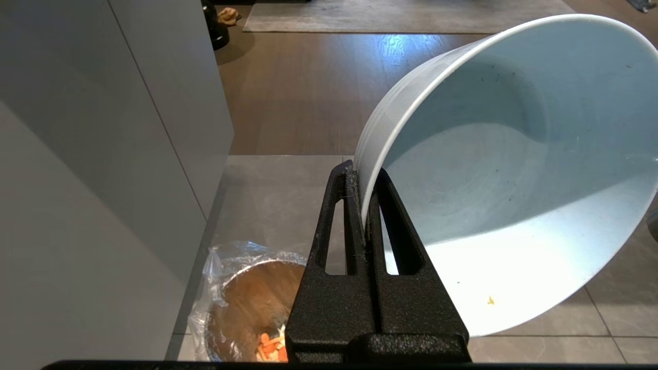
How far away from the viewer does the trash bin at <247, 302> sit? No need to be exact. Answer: 57 centimetres
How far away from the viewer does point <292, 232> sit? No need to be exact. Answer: 94 centimetres
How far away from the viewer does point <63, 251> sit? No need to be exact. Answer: 39 centimetres
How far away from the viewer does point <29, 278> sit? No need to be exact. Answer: 34 centimetres
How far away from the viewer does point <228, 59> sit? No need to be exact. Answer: 159 centimetres
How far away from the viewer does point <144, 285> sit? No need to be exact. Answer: 56 centimetres
